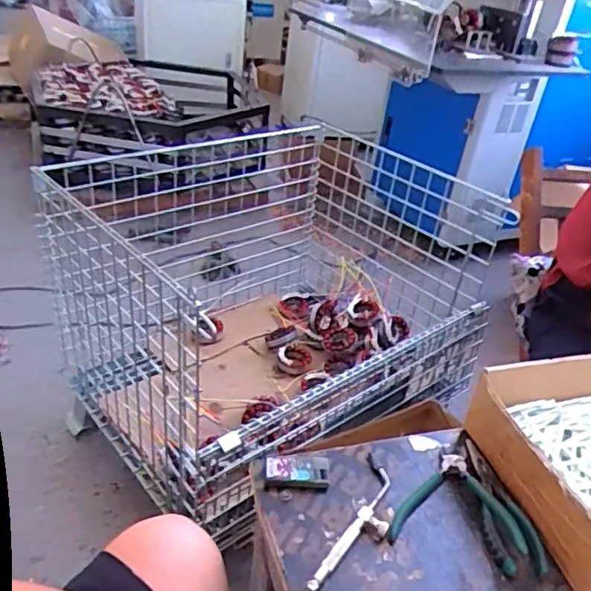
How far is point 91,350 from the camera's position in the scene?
1.287 meters

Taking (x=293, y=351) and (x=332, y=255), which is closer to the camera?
(x=293, y=351)

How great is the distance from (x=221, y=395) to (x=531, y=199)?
849 mm

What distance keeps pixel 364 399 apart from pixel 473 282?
1.410 ft

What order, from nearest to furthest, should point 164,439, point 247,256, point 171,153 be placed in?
point 164,439, point 247,256, point 171,153

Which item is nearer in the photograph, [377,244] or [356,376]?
[356,376]

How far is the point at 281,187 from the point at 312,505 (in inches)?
48.06

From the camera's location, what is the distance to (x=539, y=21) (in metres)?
1.765

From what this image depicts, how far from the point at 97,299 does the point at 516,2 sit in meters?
1.505

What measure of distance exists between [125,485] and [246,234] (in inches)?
30.51

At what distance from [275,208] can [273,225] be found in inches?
1.91

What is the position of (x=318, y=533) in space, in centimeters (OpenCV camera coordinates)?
(2.3, 23.2, 56.2)

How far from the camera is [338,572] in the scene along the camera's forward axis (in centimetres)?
53.0

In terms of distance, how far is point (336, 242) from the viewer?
5.535ft

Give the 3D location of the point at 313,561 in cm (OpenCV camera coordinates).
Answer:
(1.7, 24.6, 53.3)

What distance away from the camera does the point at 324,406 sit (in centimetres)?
107.8

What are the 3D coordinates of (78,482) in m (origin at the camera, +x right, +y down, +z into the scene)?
(-0.469, 0.405, 1.249)

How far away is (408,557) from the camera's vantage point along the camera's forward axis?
552 millimetres

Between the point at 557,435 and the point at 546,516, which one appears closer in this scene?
the point at 546,516

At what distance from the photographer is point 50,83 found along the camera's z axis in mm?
2525

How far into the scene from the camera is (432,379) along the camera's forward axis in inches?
52.40

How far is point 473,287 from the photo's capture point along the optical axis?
4.502 feet

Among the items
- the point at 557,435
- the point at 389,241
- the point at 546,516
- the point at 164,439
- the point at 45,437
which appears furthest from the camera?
the point at 389,241
